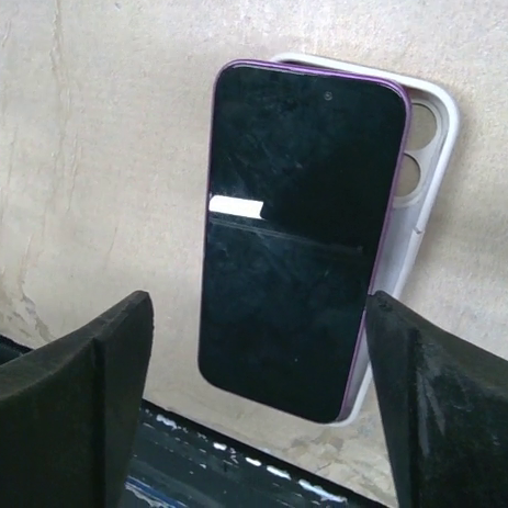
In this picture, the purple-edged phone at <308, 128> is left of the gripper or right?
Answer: Looks like right.
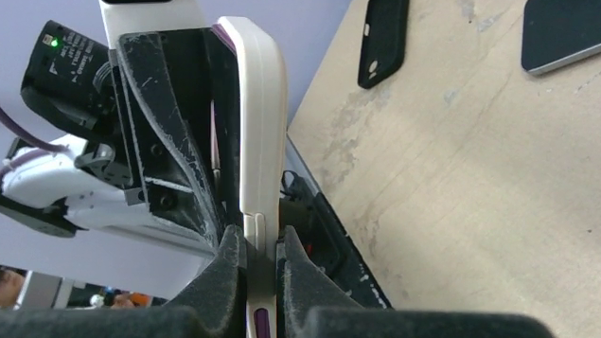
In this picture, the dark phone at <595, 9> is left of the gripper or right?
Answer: Looks like right.
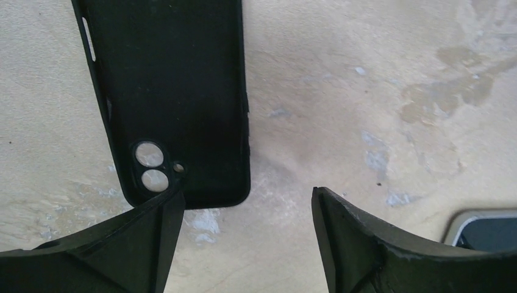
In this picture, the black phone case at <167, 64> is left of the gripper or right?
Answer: Looks like left.
